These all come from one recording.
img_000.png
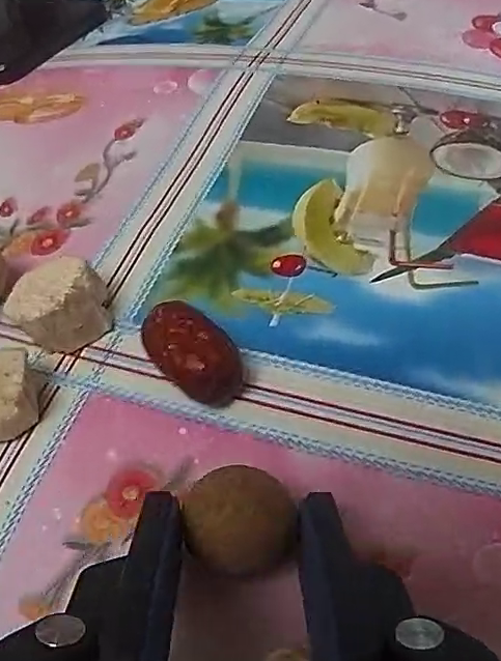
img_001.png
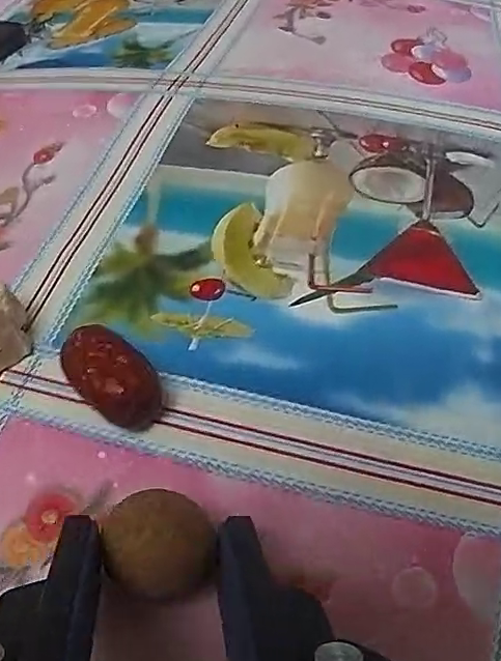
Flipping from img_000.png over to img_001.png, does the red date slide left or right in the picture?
Left
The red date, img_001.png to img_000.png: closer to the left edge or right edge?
Right edge
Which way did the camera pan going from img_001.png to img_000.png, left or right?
Left
